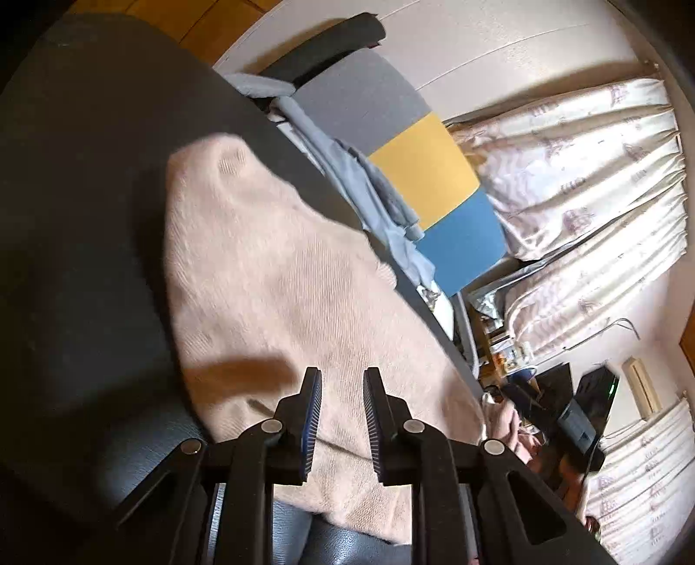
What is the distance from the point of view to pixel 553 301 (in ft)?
4.38

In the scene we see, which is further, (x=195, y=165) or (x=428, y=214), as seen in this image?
(x=428, y=214)

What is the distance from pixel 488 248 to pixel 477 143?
509mm

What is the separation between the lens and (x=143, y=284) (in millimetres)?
140

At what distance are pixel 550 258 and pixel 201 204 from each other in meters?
1.67

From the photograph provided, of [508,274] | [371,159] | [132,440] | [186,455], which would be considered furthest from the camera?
[508,274]

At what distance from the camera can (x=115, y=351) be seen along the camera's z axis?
0.359 ft

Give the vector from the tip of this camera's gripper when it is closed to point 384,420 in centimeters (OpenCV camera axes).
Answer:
(1.5, 0.5, -4.7)

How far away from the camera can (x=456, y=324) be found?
1144 millimetres

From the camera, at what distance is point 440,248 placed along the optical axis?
1.09 meters

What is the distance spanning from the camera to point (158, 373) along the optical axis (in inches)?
5.00

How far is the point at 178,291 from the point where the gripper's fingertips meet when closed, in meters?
0.10

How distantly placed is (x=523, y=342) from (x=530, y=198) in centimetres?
97.7

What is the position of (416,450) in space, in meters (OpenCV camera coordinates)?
(0.023, 0.044, 0.069)

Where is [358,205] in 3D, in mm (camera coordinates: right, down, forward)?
(50, -292, 766)

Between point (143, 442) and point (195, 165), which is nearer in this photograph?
point (143, 442)

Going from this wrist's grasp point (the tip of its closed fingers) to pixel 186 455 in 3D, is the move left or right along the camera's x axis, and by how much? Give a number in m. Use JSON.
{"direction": "left", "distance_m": 0.046}

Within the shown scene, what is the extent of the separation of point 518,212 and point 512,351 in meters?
0.88

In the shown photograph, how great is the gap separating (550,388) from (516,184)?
7.041 ft

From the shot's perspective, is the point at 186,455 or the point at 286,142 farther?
the point at 286,142

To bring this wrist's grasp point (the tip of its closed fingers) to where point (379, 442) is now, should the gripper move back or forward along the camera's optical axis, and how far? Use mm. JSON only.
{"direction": "back", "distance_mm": 55}

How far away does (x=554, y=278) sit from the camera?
1.20 metres

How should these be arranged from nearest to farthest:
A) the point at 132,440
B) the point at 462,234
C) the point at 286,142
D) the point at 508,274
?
the point at 132,440 < the point at 286,142 < the point at 462,234 < the point at 508,274

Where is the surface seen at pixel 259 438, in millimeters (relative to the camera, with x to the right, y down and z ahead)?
(-25, 41, 70)

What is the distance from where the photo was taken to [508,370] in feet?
5.04

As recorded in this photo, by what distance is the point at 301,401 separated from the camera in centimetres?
9.4

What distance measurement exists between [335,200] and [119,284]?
1.312 feet
